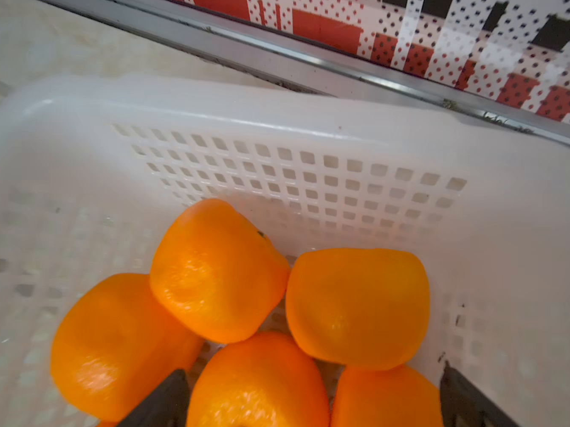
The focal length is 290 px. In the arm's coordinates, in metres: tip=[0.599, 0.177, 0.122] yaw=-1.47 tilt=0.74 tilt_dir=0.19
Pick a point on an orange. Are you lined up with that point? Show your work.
Orange: at (220, 272)
Spot straight below the gripper: (320, 361)
Gap right in the image: about -0.044 m
Gap up in the image: about 0.040 m
Image right, in the arm's axes = (cos(yaw), sin(yaw)) = (cos(-1.47), sin(-1.47)) = (0.101, -0.995)
Image up, in the arm's axes = (-sin(yaw), cos(yaw)) = (0.995, 0.101)
Move = gap right * image right + gap up * image up = -0.044 * (0.101, -0.995) + 0.040 * (0.995, 0.101) = (0.035, 0.048) m
New position = tip + move = (0.599, 0.177) + (0.035, 0.048) = (0.634, 0.225) m
Distance to move = sqrt(0.035^2 + 0.048^2) = 0.059 m
Lined up (within 0.02 m)? 0.059 >= 0.02, so no
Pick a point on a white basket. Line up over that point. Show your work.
White basket: at (93, 157)
Spot straight below the gripper: (320, 361)
Gap right in the image: about -0.128 m
Gap up in the image: about 0.101 m
Image right, in the arm's axes = (cos(yaw), sin(yaw)) = (cos(-1.47), sin(-1.47)) = (0.101, -0.995)
Image up, in the arm's axes = (-sin(yaw), cos(yaw)) = (0.995, 0.101)
Move = gap right * image right + gap up * image up = -0.128 * (0.101, -0.995) + 0.101 * (0.995, 0.101) = (0.088, 0.138) m
New position = tip + move = (0.599, 0.177) + (0.088, 0.138) = (0.687, 0.315) m
Distance to move = sqrt(0.088^2 + 0.138^2) = 0.164 m
Already lined up (within 0.02 m)? 0.164 >= 0.02, so no
